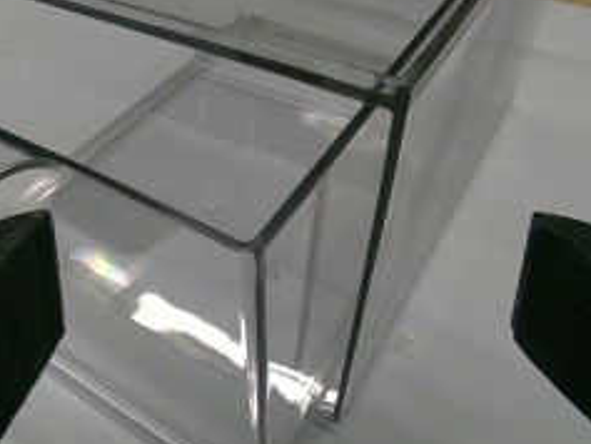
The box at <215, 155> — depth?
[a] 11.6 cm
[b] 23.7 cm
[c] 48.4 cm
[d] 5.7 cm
[b] 23.7 cm
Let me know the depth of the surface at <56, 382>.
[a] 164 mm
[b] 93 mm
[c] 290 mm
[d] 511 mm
[a] 164 mm
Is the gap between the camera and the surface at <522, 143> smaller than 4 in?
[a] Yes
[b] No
[b] No
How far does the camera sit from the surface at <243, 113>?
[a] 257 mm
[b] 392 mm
[a] 257 mm
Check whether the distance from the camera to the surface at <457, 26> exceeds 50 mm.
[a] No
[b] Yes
[b] Yes
